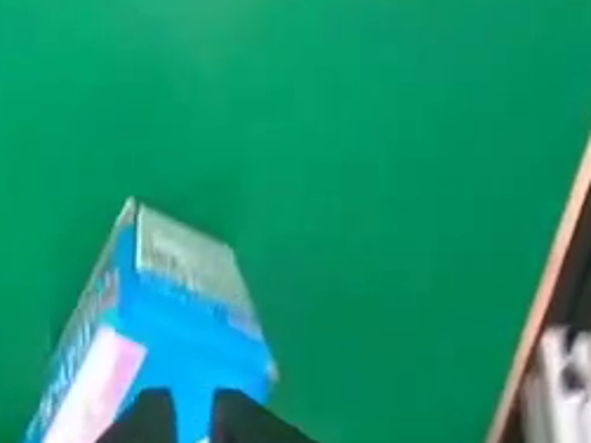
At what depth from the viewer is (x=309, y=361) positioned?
0.290 meters

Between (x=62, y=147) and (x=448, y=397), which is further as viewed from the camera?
(x=448, y=397)

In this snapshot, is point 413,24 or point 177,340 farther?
point 413,24

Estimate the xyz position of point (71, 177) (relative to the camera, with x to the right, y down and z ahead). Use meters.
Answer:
(-0.078, -0.016, 0.260)

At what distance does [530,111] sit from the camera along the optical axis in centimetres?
28.9

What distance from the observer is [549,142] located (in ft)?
0.959

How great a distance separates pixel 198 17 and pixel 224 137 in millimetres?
41

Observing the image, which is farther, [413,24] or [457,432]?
[457,432]

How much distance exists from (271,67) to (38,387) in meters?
0.143

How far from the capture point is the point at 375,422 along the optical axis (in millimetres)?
300

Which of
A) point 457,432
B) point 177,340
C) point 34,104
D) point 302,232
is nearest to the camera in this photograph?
point 177,340

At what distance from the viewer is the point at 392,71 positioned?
0.278 meters

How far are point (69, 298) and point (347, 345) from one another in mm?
104

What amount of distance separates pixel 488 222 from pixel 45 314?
162 millimetres

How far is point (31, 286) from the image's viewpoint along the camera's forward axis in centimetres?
26.4

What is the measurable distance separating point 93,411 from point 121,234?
9.8 cm

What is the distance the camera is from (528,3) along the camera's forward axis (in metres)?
0.283

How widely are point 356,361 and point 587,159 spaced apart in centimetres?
10.6

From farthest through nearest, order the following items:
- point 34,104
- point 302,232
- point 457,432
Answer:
point 457,432
point 302,232
point 34,104

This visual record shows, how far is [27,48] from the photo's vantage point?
0.250 meters

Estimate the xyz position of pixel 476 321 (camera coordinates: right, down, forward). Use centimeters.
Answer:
(6.4, 3.8, 30.0)

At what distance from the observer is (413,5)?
0.904ft

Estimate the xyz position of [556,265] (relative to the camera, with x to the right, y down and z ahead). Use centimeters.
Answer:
(9.1, 1.7, 30.1)
